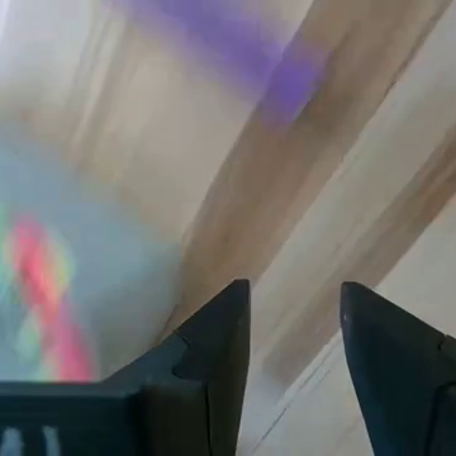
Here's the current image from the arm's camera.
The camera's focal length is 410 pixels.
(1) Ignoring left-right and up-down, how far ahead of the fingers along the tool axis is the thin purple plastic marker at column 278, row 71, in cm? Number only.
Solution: 8.5
